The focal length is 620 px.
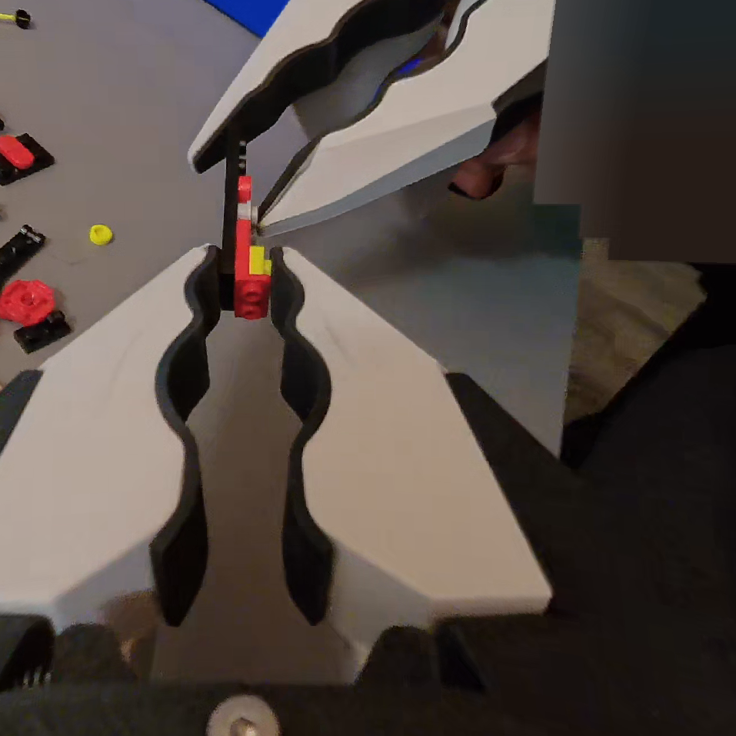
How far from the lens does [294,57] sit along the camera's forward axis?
0.527 feet

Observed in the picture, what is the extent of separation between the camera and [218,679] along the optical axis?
166 millimetres

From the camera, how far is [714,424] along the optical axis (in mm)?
264

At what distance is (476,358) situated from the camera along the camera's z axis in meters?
0.283

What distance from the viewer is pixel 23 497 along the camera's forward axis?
0.070 metres

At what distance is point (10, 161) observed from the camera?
20.4cm

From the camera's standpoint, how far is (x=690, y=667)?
0.224 feet

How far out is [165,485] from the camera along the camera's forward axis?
0.244 ft

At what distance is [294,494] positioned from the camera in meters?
0.079
